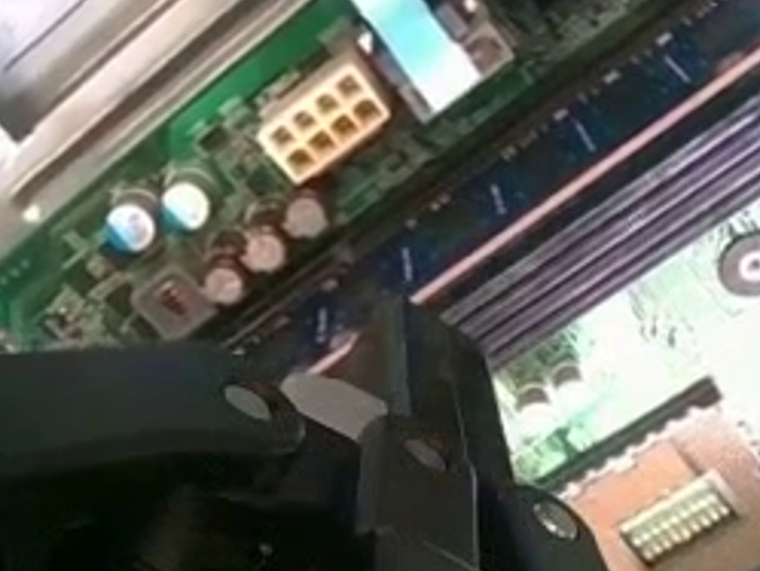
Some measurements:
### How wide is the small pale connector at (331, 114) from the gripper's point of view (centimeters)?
About 1.2 centimeters.

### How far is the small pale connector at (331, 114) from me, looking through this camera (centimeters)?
About 18.0 centimeters.

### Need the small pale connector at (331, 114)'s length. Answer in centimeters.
About 2.0 centimeters.

